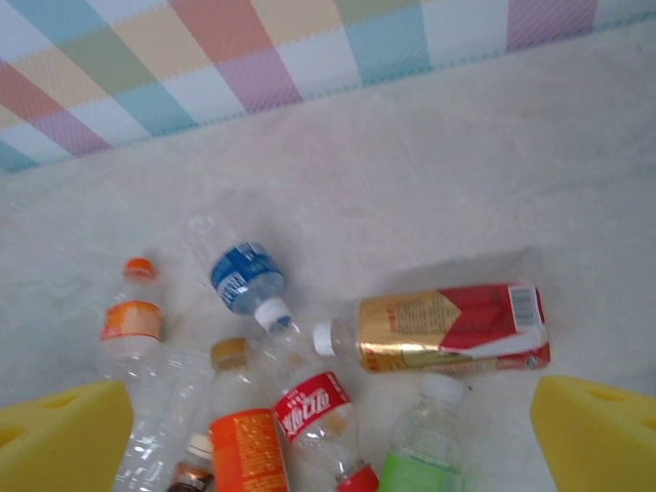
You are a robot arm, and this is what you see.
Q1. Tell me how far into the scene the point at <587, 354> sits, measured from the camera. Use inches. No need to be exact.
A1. 12 in

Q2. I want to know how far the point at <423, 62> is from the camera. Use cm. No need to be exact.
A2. 49 cm

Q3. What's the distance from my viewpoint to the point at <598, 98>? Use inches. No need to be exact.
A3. 16 in

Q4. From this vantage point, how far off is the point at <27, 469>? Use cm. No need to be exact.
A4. 6 cm

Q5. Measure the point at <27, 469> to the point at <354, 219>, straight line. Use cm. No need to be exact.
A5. 39 cm

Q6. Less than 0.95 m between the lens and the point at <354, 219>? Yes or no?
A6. yes

